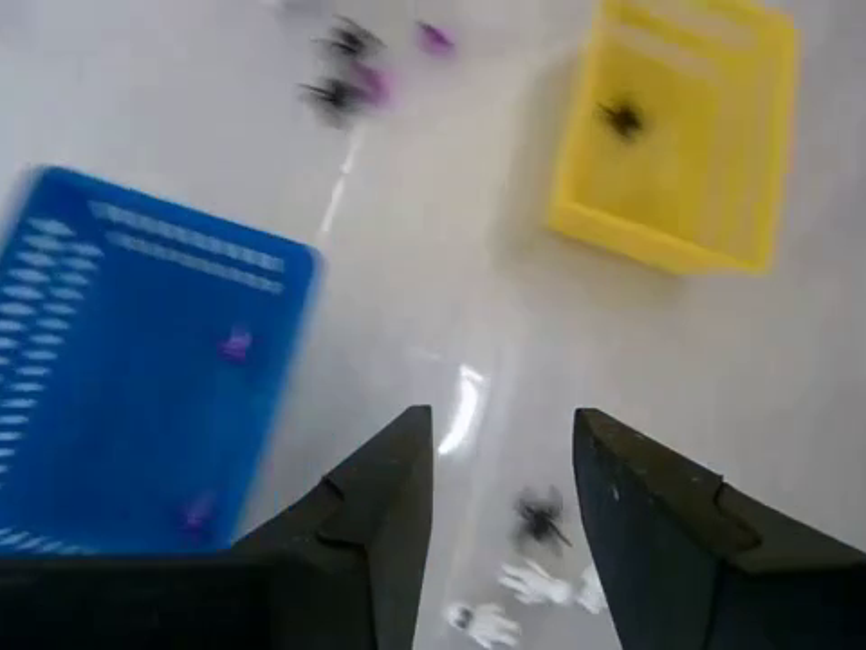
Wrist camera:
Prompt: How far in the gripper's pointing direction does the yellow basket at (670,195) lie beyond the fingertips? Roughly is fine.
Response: 25cm

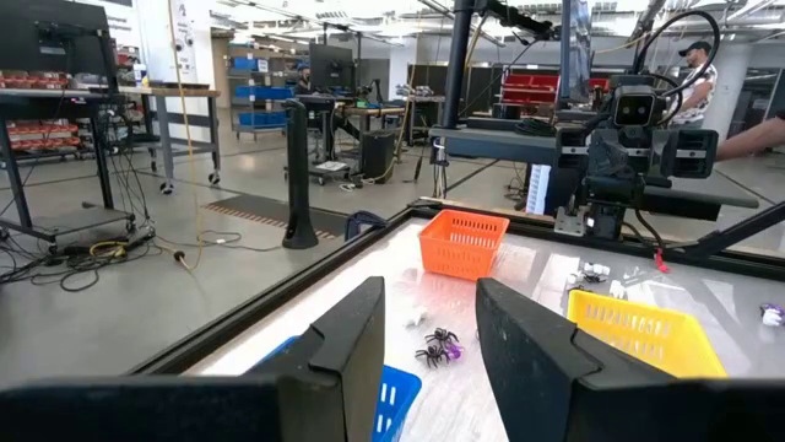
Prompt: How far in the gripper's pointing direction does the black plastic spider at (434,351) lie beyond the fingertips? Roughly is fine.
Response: 23cm

